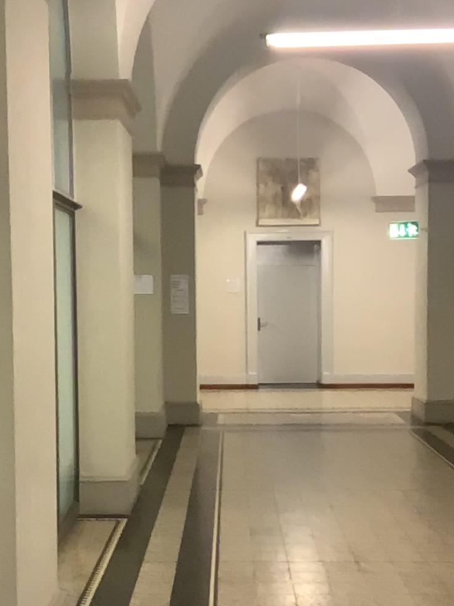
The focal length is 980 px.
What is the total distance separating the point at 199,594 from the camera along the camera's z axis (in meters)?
4.93

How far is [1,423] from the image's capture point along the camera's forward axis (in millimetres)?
3482

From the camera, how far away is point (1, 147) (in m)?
3.51

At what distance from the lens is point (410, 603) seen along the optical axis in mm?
4736

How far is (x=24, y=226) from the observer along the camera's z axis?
361 cm
